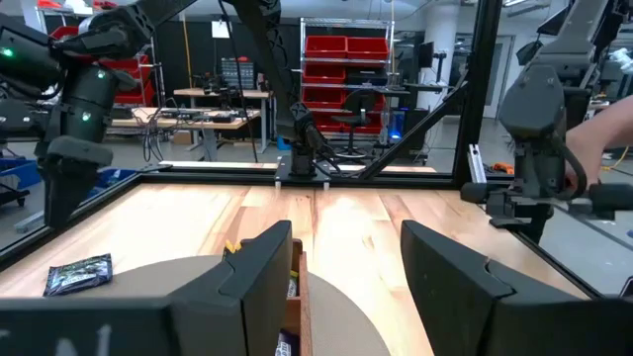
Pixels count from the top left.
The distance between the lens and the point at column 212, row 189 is 0.68 m.
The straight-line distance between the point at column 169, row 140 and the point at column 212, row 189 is 3.43 m.
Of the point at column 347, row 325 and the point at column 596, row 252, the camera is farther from the point at column 596, row 252.
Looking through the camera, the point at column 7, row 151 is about 2.78 m away.
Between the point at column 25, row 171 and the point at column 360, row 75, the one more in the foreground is the point at column 25, row 171.
